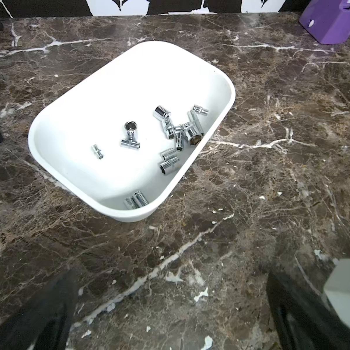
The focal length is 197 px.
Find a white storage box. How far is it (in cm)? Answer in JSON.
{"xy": [112, 97], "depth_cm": 28.7}
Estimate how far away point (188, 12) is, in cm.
49.6
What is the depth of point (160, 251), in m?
0.226
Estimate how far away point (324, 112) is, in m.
0.373
